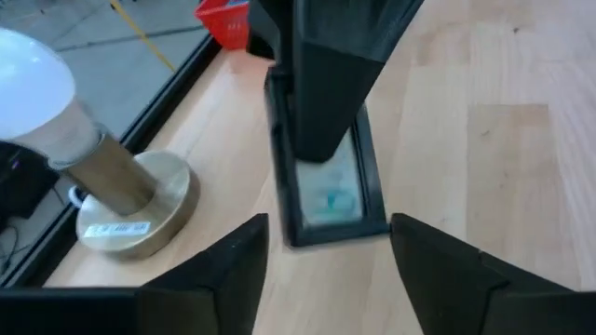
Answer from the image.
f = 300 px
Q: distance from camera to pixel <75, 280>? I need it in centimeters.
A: Seen from the camera, pixel <75, 280> lies at a depth of 23.6 centimeters.
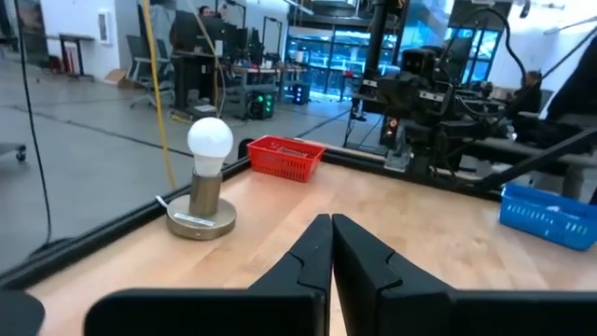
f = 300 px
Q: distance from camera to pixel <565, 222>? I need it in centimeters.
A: Seen from the camera, pixel <565, 222> lies at a depth of 50.4 centimeters.
